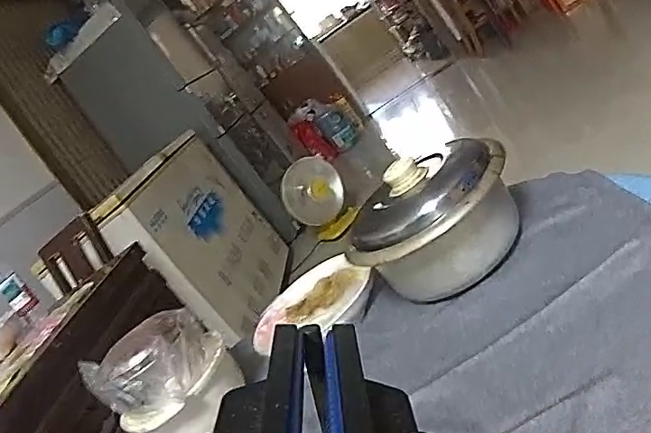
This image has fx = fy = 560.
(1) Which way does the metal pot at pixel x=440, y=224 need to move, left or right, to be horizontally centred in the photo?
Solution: Left
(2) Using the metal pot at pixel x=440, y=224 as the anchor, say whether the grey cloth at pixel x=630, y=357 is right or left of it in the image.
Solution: Right
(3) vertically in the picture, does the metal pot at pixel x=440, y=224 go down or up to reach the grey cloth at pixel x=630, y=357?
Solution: Down
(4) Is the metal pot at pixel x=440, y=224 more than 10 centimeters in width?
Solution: Yep
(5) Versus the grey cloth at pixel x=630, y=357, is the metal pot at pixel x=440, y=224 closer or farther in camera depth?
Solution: Farther
